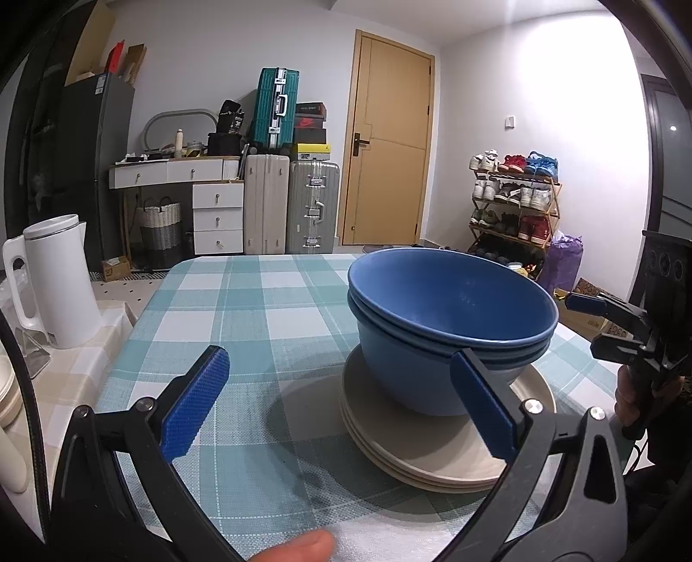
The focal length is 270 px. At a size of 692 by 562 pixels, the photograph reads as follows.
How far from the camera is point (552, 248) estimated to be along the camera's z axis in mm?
1478

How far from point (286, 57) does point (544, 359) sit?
3105 millimetres

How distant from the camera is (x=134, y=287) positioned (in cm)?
154.2

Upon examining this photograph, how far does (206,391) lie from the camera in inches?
3.24

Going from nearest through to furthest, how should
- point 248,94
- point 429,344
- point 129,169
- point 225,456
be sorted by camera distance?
1. point 429,344
2. point 225,456
3. point 129,169
4. point 248,94

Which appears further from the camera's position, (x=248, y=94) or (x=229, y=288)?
(x=248, y=94)

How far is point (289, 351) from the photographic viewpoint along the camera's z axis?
0.37m

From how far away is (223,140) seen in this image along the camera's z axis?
1.88m

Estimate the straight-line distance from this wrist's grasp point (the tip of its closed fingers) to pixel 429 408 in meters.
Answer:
0.11

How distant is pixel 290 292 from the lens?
55.9cm

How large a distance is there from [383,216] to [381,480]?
126.43 inches

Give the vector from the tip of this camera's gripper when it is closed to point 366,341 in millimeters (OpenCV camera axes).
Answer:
(20, 17, 53)

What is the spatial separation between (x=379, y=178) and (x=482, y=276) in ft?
9.86

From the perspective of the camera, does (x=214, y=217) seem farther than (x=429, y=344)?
Yes

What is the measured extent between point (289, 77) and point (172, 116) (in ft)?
3.85

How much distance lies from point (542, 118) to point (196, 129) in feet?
10.77

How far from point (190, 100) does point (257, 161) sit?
110.8cm

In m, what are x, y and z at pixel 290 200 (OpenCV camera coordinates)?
(-0.413, -0.575, 2.158)

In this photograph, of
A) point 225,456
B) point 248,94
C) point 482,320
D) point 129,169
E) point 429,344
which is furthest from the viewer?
point 248,94

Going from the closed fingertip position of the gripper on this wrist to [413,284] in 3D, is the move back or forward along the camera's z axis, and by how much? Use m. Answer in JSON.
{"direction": "forward", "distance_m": 0.149}

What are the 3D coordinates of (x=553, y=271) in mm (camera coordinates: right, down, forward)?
(1580, 20, 1481)

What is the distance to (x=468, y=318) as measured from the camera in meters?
0.26

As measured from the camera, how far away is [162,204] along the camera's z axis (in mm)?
2006

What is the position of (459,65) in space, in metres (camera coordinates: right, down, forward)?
(1.559, -2.636, 2.401)

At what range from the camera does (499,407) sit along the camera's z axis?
0.07 meters

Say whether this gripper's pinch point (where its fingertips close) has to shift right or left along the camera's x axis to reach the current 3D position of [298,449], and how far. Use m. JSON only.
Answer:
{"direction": "left", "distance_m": 0.040}

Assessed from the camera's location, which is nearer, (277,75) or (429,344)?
(429,344)
